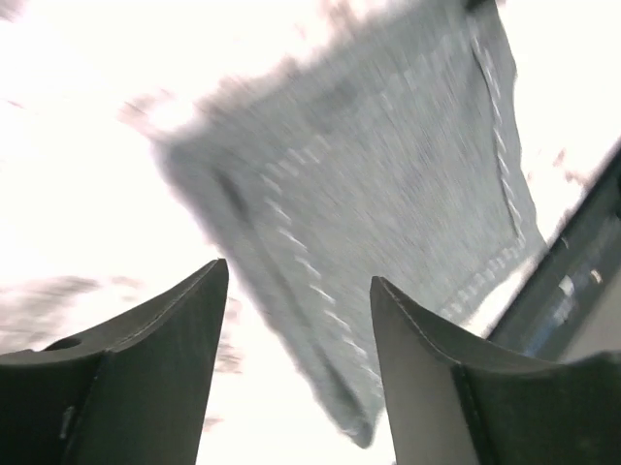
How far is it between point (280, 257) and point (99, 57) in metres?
0.138

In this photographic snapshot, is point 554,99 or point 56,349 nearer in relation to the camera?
point 56,349

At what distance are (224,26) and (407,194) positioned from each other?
6.11 inches

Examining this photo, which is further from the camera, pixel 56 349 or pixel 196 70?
pixel 196 70

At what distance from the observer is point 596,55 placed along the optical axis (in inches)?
13.53

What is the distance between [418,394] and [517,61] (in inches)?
12.16

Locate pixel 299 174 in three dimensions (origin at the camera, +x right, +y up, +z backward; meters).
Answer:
(-0.008, 0.037, -0.229)

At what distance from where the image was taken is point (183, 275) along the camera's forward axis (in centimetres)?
21.1

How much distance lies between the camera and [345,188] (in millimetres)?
244

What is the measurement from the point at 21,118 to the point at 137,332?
137mm

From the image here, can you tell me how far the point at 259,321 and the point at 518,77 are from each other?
277 millimetres

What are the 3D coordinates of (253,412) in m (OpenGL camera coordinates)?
(-0.040, -0.117, -0.252)

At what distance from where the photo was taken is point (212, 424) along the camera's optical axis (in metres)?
0.239

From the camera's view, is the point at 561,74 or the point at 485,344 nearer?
the point at 485,344

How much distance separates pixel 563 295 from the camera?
0.403 metres

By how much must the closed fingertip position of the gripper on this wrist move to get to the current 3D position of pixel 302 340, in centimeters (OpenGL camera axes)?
(-0.1, -5.1, -10.8)

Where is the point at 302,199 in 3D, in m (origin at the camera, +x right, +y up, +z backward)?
(-0.007, 0.023, -0.233)

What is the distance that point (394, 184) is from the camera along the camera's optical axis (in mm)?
260

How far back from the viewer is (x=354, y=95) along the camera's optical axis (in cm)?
23.6

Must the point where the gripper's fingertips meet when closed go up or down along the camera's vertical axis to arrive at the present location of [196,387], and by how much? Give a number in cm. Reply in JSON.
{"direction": "down", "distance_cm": 2.9}

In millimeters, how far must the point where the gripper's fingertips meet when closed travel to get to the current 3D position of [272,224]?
85

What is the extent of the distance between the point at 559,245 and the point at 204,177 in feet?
1.176

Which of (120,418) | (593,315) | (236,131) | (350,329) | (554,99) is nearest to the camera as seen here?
(120,418)

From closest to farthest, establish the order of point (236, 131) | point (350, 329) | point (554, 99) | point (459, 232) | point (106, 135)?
point (106, 135)
point (236, 131)
point (350, 329)
point (459, 232)
point (554, 99)

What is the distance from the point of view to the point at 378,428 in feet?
1.026

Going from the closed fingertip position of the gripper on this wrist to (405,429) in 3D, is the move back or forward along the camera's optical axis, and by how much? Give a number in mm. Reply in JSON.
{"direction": "back", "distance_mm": 53}

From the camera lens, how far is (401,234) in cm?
27.5
